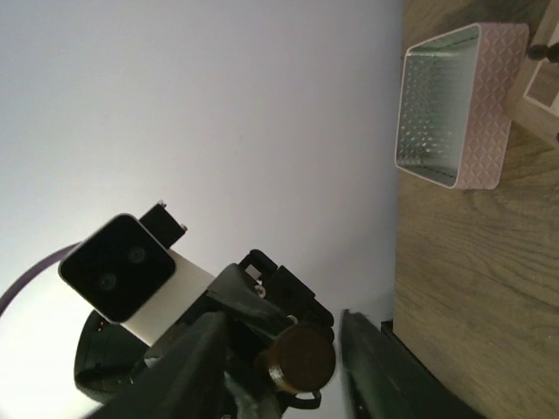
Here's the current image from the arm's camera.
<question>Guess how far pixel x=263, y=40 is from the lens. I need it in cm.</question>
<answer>66.4 centimeters</answer>
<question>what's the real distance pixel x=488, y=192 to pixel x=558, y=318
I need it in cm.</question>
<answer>14.8 centimeters</answer>
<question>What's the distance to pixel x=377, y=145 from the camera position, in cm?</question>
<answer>69.8 centimeters</answer>
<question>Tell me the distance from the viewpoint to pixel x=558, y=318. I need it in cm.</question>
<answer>30.4 centimeters</answer>
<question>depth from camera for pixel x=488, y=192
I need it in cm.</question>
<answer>39.3 centimeters</answer>
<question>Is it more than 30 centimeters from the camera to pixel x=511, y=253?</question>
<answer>yes</answer>
